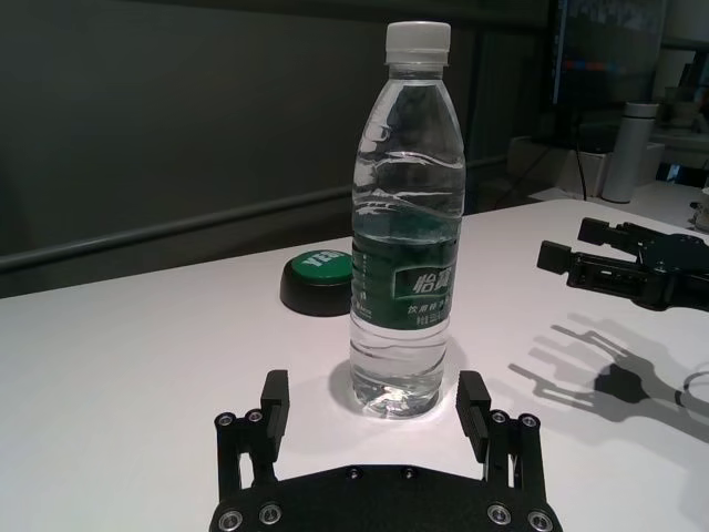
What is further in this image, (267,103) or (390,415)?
(267,103)

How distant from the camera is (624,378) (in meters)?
0.325

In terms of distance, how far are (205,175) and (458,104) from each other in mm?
808

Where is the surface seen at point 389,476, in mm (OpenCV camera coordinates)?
(9, 52, 107)

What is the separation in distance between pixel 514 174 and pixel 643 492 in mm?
1129

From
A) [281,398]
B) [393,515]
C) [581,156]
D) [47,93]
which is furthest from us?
[581,156]

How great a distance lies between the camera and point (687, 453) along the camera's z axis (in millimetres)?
262

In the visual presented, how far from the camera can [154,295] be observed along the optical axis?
430 mm

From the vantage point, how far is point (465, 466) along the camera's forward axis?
251 mm

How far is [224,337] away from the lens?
14.37 inches

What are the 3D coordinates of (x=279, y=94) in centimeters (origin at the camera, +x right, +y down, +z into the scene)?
(-16.0, -38.2, 97.2)

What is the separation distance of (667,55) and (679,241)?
2531 mm

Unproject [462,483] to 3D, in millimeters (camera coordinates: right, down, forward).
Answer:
(27, 53, 104)

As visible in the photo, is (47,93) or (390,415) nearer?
(390,415)

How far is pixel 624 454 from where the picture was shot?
0.260 metres

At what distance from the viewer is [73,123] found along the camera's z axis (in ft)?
2.507

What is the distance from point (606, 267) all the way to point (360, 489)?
21.9 centimetres

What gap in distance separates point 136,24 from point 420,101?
77.1cm

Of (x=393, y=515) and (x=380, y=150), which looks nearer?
(x=393, y=515)

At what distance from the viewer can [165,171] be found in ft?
2.907

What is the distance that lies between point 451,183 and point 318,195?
0.716 meters

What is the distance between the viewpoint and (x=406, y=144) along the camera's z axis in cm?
22.1

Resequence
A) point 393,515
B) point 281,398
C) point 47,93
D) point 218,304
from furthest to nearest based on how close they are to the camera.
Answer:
point 47,93 → point 218,304 → point 281,398 → point 393,515
